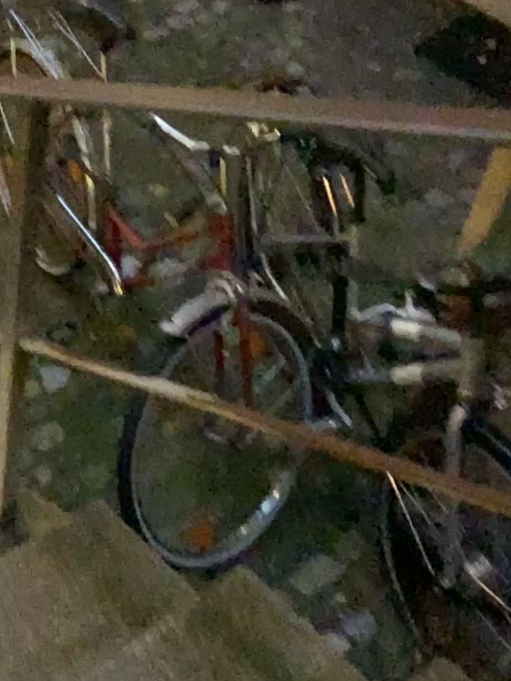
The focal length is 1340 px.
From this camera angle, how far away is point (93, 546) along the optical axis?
7.05 ft

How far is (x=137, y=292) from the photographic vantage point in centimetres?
371

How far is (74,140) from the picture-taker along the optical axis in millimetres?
3698

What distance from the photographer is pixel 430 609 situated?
9.53ft

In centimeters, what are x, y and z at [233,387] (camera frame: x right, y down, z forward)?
(-5, 11, 314)

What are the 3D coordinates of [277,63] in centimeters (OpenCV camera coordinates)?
(8, -98, 481)

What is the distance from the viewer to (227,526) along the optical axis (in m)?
3.14

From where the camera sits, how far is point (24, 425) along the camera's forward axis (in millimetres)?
3167

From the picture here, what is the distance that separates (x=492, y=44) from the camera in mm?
4960

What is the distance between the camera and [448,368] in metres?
3.14

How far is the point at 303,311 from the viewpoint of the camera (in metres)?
3.38
